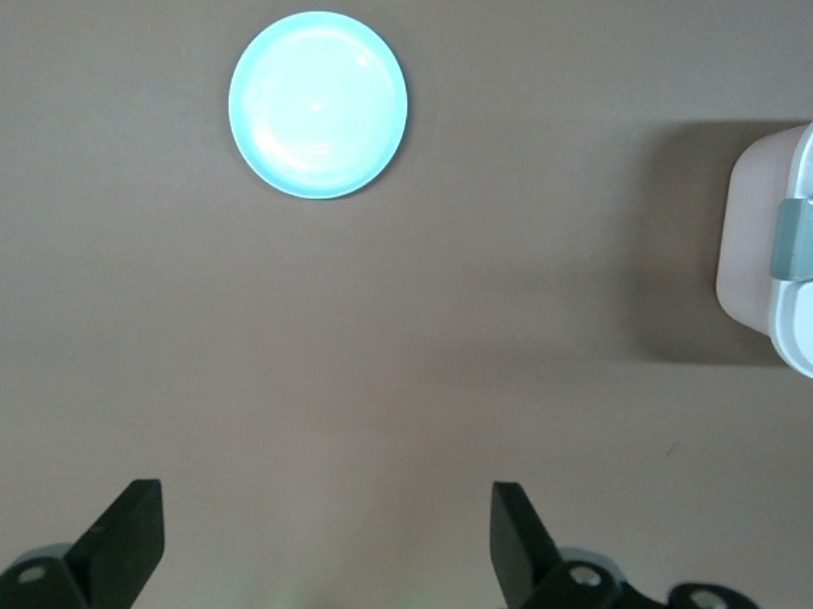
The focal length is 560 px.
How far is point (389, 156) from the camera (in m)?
0.58
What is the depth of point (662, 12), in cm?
55.2
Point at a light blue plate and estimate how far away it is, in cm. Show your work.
Location: (317, 91)
Edges: (318, 12), (318, 197)
Apparent size = 197 - 12 = 185 px
Physical size ~ 18.5 cm
Depth = focal length * physical size / apparent size = 560 * 18.5 / 185 = 56.0 cm
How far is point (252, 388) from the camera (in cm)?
65.0
